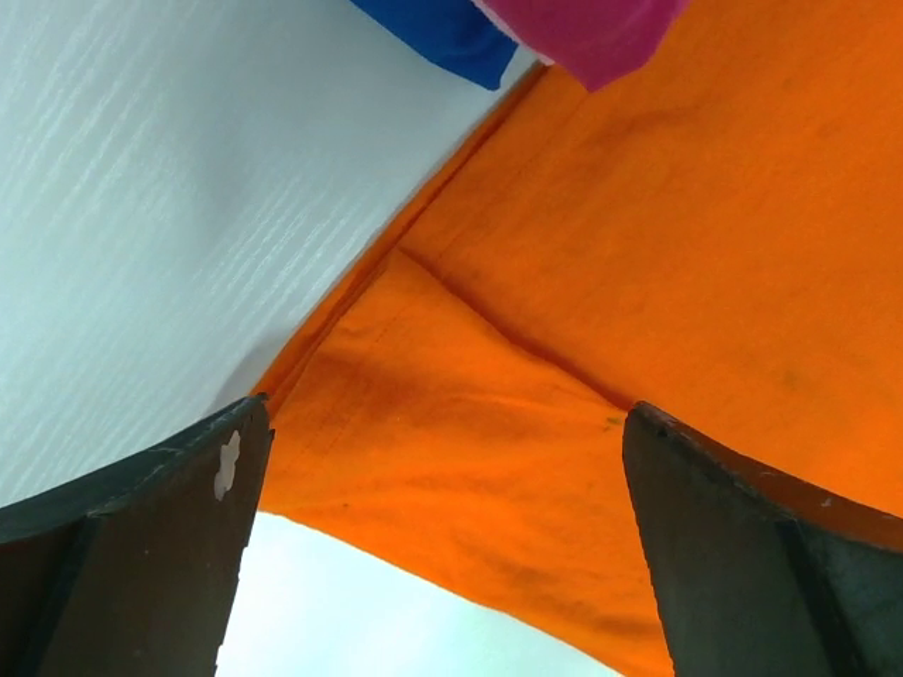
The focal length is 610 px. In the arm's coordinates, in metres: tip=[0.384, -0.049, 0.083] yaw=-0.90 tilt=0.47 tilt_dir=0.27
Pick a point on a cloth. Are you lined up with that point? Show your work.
Cloth: pixel (449, 31)
Going straight down, the gripper lands at: (404, 318)
Offset right in the image ≈ 0.013 m
Offset up in the image ≈ 0.087 m
Image right, in the arm's axes = (cos(yaw), sin(yaw)) = (cos(-0.90), sin(-0.90)) = (0.622, -0.783)
Image up, in the arm's axes = (-sin(yaw), cos(yaw)) = (0.783, 0.622)
Move = offset right × image right + offset up × image up = 0.013 × (0.622, -0.783) + 0.087 × (0.783, 0.622) = (0.076, 0.044) m
Target = tip + move = (0.384, -0.049) + (0.076, 0.044) = (0.460, -0.005) m
Distance to move = √(0.076² + 0.044²) = 0.088 m
Lined up (within 0.02 m)? 0.088 ≥ 0.02, so no
